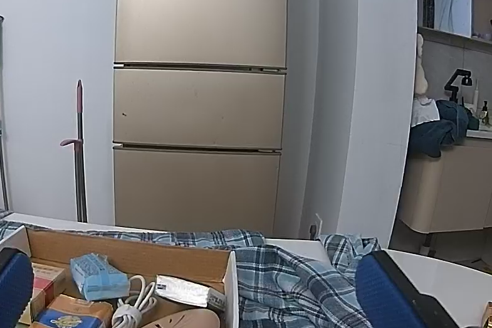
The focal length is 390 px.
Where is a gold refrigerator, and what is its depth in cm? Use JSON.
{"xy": [200, 5], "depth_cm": 110.0}
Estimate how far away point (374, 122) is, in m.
1.216
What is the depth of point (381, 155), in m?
1.236
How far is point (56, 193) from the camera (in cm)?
175.9
